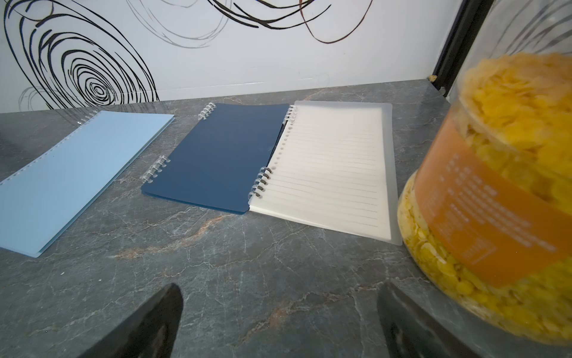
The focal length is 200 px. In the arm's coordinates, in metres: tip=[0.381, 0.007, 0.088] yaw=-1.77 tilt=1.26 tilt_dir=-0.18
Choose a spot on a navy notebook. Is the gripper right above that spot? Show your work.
Navy notebook: at (207, 174)
Where the gripper would land: (288, 331)
Error right in the picture ≈ -0.105 m
Error up in the picture ≈ 0.160 m
Picture right, in the arm's axes = (cos(yaw), sin(yaw)) = (cos(-1.77), sin(-1.77)) = (-0.198, -0.980)
Picture up, in the arm's axes = (-sin(yaw), cos(yaw)) = (0.980, -0.198)
Move = error right × picture right + error up × picture up = -0.105 × (-0.198, -0.980) + 0.160 × (0.980, -0.198) = (0.178, 0.071) m
New position = tip + move = (0.381, 0.007) + (0.178, 0.071) = (0.559, 0.078) m
Distance to move = √(0.178² + 0.071²) = 0.192 m
Lined up (within 0.02 m)? 0.192 ≥ 0.02, so no
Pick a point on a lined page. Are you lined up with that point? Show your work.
Lined page: at (326, 187)
Where the gripper would land: (288, 331)
Error right in the picture ≈ 0.046 m
Error up in the picture ≈ 0.125 m
Picture right, in the arm's axes = (cos(yaw), sin(yaw)) = (cos(-1.77), sin(-1.77)) = (-0.198, -0.980)
Picture up, in the arm's axes = (-sin(yaw), cos(yaw)) = (0.980, -0.198)
Move = error right × picture right + error up × picture up = 0.046 × (-0.198, -0.980) + 0.125 × (0.980, -0.198) = (0.113, -0.070) m
New position = tip + move = (0.381, 0.007) + (0.113, -0.070) = (0.494, -0.063) m
Distance to move = √(0.113² + (-0.070)²) = 0.133 m
Lined up (within 0.02 m)? 0.133 ≥ 0.02, so no
